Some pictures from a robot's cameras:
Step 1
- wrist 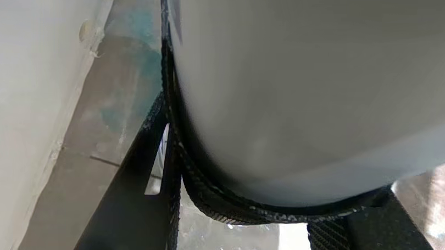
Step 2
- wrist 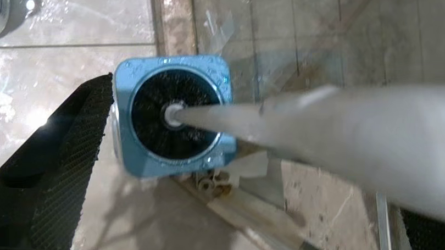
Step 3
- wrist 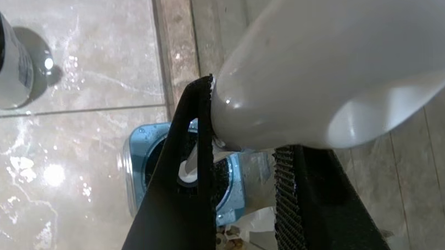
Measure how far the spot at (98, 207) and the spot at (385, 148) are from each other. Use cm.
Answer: 44.9
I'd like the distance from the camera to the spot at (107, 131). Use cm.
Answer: 47.1
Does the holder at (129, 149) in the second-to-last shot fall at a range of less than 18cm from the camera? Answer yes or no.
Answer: No
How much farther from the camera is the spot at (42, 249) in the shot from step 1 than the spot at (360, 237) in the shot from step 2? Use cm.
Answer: 7.1
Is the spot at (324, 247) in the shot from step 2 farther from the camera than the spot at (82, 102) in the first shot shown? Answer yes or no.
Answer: No
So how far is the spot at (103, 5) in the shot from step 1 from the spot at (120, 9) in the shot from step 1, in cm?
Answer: 1.6
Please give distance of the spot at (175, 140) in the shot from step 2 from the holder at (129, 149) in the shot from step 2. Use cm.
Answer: 3.9
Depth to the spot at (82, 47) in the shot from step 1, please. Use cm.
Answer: 30.5
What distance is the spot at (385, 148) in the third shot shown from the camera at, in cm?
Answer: 58.4
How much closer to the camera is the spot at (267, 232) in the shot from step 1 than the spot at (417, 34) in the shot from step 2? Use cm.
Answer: 26.9
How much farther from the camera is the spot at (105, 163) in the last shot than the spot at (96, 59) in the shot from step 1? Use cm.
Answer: 14.8
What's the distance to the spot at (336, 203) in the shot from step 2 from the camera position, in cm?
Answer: 23.1
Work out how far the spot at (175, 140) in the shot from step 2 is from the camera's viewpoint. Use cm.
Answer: 30.6
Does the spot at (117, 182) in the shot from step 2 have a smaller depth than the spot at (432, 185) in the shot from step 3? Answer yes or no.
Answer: Yes
